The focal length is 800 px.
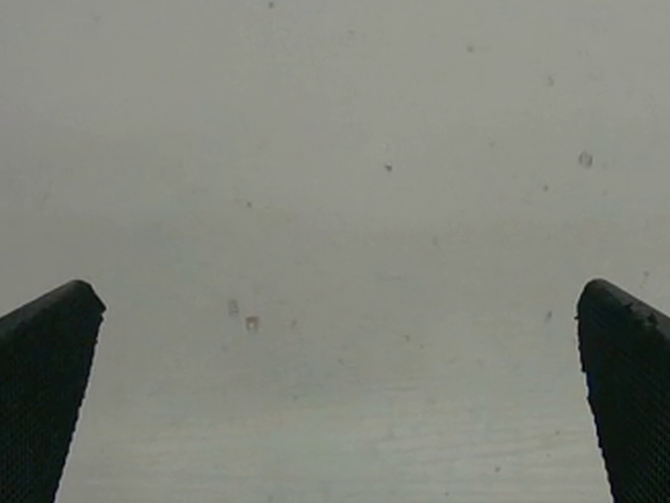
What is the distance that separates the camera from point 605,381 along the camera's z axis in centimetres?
13.3

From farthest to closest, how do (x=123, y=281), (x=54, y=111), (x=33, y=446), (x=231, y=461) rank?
(x=54, y=111) > (x=123, y=281) > (x=231, y=461) > (x=33, y=446)

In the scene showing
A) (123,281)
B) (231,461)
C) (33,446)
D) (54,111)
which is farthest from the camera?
(54,111)

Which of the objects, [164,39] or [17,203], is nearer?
[17,203]

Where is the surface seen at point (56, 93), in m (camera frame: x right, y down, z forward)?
(-0.137, -0.078, 0.393)

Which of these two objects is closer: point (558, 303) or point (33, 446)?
point (33, 446)

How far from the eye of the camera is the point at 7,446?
12.0 cm

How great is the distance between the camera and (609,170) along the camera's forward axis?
0.39m

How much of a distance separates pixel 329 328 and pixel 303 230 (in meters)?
0.05

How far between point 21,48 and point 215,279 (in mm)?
159

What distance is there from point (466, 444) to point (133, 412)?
0.14 m

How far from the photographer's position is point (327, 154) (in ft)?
1.26

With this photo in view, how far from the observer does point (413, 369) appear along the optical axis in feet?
1.16

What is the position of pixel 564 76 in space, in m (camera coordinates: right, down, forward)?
(0.119, -0.090, 0.402)

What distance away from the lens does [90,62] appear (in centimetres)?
39.8

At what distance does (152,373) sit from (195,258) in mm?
54

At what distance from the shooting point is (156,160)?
1.255 ft

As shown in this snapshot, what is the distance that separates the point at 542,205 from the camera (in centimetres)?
37.9

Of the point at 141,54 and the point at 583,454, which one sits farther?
the point at 141,54

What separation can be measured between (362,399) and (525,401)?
0.235ft

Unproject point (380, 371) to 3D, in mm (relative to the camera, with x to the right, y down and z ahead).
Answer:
(20, 52, 352)

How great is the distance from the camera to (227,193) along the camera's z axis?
1.239 ft

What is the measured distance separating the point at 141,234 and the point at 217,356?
0.223ft
